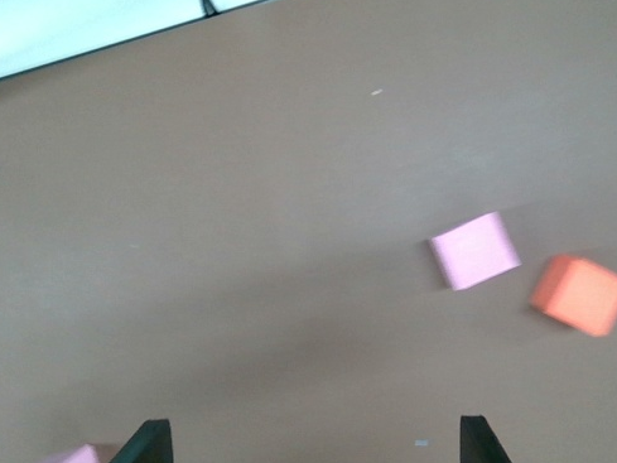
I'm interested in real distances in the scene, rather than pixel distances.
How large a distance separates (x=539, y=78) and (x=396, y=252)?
0.250 meters

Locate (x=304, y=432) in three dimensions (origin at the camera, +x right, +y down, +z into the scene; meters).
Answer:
(-0.004, 0.240, 0.577)

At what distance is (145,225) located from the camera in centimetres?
60.2

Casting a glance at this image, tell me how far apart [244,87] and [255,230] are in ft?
0.544

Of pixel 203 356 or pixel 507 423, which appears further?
pixel 203 356

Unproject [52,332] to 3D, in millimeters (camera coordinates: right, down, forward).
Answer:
(-316, 126, 625)

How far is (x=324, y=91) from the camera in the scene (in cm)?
56.4

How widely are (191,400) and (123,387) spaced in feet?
0.287

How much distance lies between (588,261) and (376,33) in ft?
1.151

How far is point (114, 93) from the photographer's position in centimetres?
60.6

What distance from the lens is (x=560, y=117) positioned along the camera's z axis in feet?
1.713

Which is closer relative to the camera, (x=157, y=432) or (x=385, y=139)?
(x=157, y=432)

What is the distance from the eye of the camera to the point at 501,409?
1.769ft

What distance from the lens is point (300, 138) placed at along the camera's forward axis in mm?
570

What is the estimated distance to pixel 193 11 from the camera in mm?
582

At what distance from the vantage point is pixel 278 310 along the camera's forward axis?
57.9 cm

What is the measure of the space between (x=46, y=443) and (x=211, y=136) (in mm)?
438

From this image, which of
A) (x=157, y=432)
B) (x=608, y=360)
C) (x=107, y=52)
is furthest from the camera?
(x=107, y=52)

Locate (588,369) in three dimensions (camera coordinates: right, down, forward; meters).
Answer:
(0.318, 0.156, 0.523)

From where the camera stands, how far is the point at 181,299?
1.961 ft

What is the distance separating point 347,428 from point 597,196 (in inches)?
15.38

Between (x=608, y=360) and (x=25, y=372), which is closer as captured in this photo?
(x=608, y=360)

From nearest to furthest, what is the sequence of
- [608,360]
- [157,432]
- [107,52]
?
[157,432]
[608,360]
[107,52]
